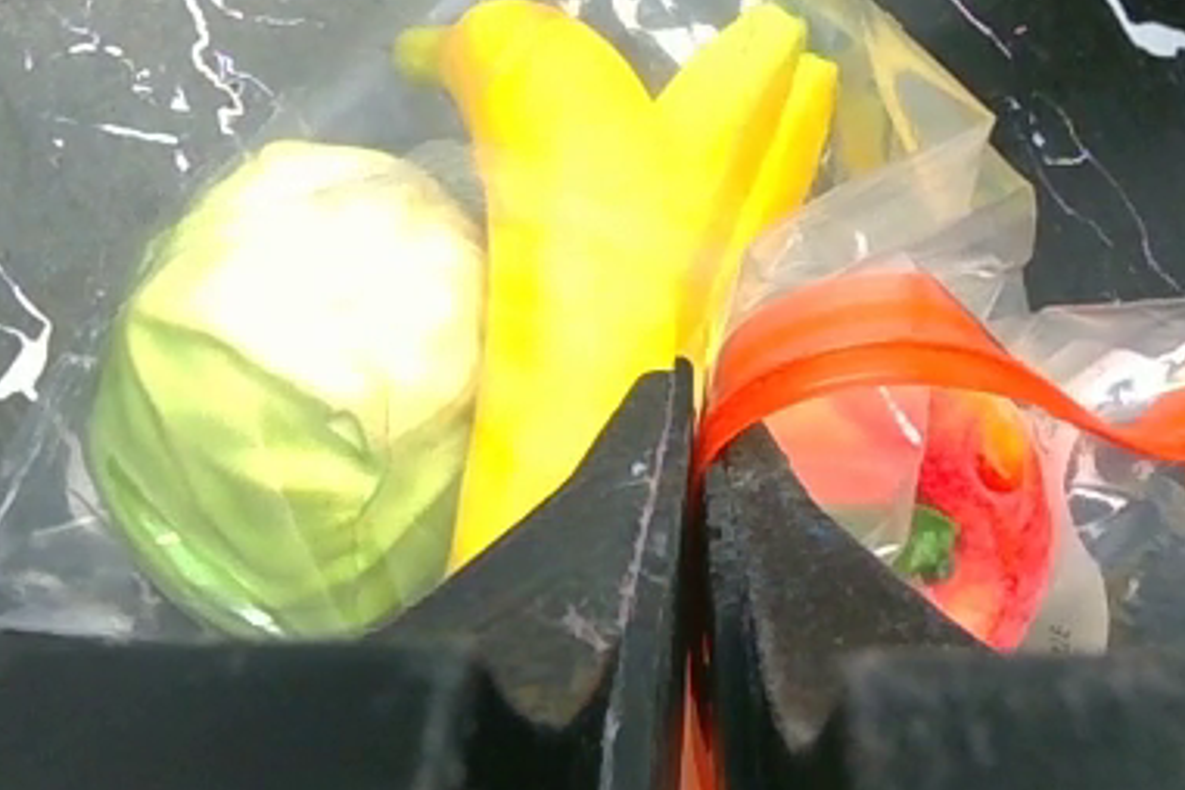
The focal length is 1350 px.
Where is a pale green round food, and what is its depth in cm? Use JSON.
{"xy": [293, 346], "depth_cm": 24.3}
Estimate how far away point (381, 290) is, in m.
0.25
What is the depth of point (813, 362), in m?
0.13
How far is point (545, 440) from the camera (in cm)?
23.9
